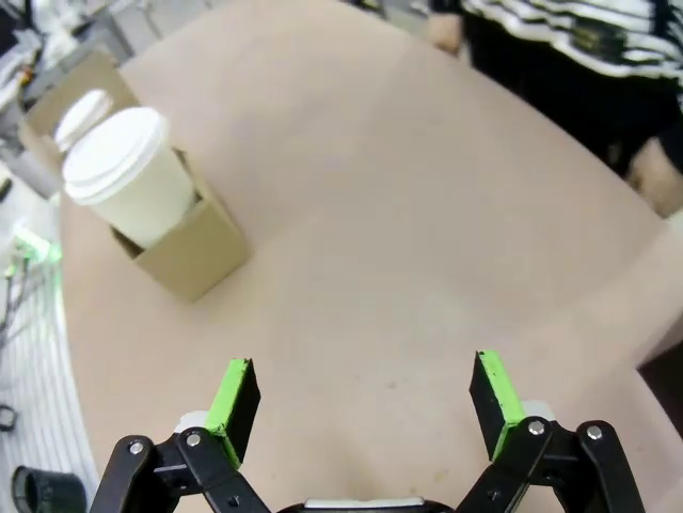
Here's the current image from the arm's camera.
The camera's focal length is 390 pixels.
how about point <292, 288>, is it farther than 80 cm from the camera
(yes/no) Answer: no
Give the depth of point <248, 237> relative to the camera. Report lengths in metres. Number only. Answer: 0.38
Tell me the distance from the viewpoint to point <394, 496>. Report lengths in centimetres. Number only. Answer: 25
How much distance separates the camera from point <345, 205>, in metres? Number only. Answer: 0.37
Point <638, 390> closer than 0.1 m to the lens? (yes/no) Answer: no
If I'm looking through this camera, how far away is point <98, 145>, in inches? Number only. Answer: 9
